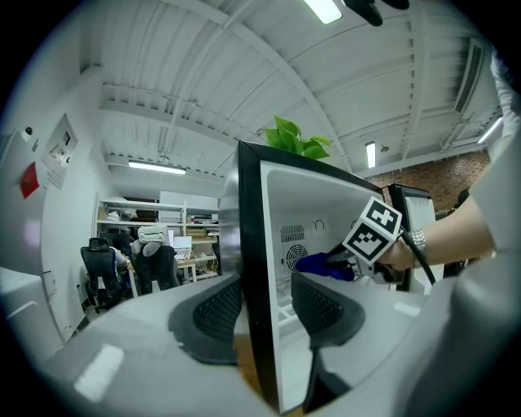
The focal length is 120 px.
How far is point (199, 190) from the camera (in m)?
3.607
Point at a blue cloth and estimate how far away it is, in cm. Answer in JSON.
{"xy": [313, 264], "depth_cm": 29.5}
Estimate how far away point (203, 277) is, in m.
2.768
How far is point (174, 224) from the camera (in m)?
2.553
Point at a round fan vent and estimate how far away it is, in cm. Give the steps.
Pixel: (297, 251)
Opposite edges: (288, 266), (301, 246)
Size in pixels = sqrt((301 - 288)**2 + (266 - 246)**2) = 24 px
True size ~ 7.1 cm
Depth = focal length * true size / size in pixels = 120 * 7.1 / 24 = 35.5 cm
